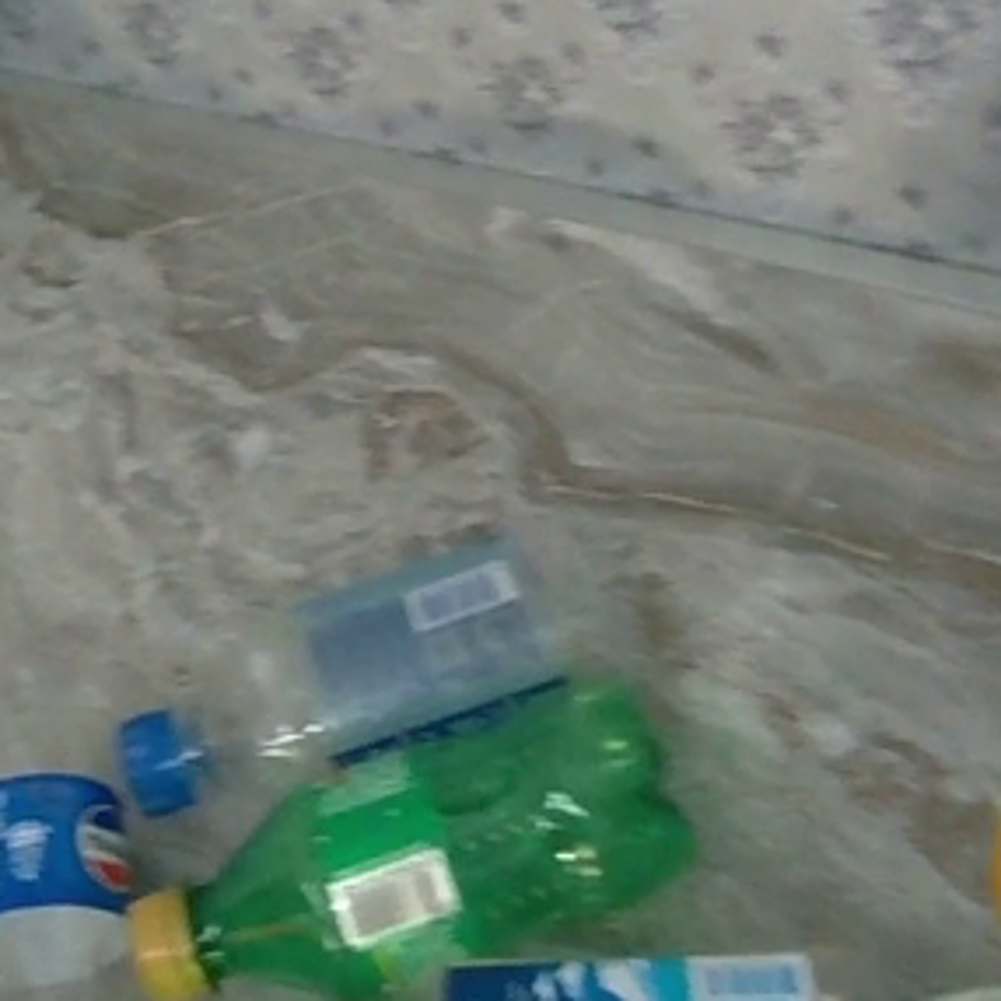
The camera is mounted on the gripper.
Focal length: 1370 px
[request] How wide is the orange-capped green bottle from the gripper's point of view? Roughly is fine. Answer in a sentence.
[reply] To fit around the orange-capped green bottle, the fingers should spread 55 mm.
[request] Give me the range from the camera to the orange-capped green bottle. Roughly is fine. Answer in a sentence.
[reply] The range from the camera to the orange-capped green bottle is 368 mm.
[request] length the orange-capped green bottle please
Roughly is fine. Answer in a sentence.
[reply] The estimated length of the orange-capped green bottle is 158 mm.
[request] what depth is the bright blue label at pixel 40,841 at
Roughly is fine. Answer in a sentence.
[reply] Seen from the camera, the bright blue label at pixel 40,841 lies at a depth of 401 mm.
